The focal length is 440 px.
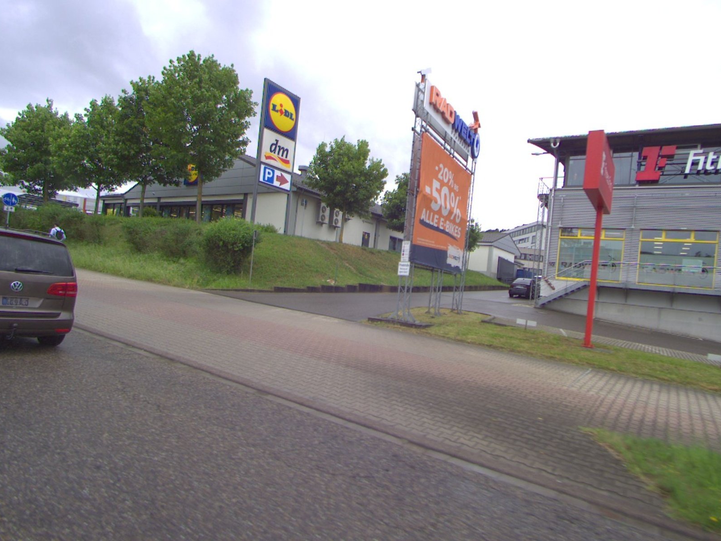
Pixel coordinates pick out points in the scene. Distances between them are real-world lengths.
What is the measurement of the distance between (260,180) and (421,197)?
15.5 metres

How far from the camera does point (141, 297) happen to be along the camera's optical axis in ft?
46.1

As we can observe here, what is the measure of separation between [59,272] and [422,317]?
10690 millimetres

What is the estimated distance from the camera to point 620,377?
8.83 m

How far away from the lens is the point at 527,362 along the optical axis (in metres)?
9.36

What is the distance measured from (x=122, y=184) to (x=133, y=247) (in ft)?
54.3

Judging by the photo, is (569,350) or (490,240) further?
(490,240)

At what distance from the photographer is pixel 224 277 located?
793 inches

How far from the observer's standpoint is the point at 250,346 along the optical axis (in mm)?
8282

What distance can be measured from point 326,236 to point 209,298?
67.0 ft

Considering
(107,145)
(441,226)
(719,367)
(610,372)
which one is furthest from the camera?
(107,145)

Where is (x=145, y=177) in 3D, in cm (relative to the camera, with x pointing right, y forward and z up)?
(-1571, 3381, 652)

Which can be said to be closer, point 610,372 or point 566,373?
point 566,373

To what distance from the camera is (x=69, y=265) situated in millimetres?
6354

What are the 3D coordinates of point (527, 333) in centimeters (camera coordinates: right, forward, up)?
(455, 1183, -164)

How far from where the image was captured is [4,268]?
5.81 meters

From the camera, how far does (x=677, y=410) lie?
21.4 ft

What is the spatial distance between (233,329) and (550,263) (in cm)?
2091

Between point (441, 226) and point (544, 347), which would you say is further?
point (441, 226)

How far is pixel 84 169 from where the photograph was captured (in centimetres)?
3693

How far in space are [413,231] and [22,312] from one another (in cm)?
1015

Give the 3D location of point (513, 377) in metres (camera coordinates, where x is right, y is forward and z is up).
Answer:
(2.72, 7.71, -1.82)

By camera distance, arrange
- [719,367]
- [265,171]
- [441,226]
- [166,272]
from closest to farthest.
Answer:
[719,367] → [441,226] → [166,272] → [265,171]
